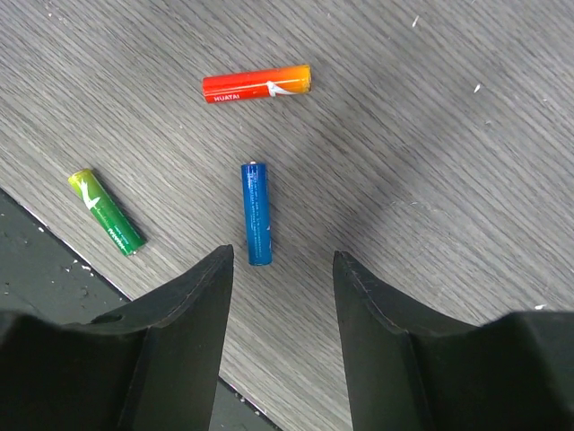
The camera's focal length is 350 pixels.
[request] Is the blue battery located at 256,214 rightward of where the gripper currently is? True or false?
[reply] false
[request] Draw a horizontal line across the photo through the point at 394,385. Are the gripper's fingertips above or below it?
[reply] above
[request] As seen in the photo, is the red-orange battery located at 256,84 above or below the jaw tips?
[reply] above
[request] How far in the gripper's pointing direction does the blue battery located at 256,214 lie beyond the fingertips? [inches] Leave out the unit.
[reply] 0.4
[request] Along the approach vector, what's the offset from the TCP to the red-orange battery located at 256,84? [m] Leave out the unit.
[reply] 0.042
